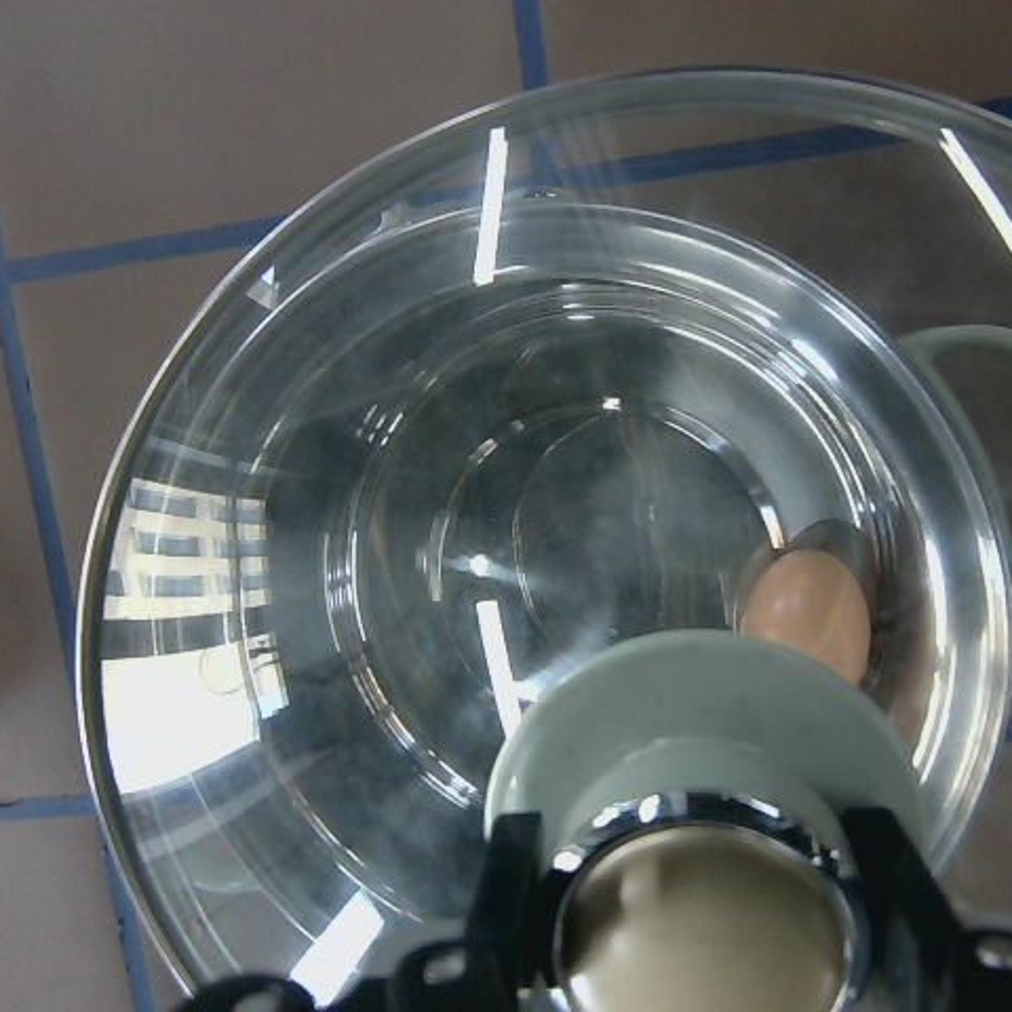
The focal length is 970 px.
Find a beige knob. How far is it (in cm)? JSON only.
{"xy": [694, 918], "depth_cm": 13.1}
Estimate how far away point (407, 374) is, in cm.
23.6
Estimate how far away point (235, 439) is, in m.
0.21
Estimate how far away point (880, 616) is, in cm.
28.3
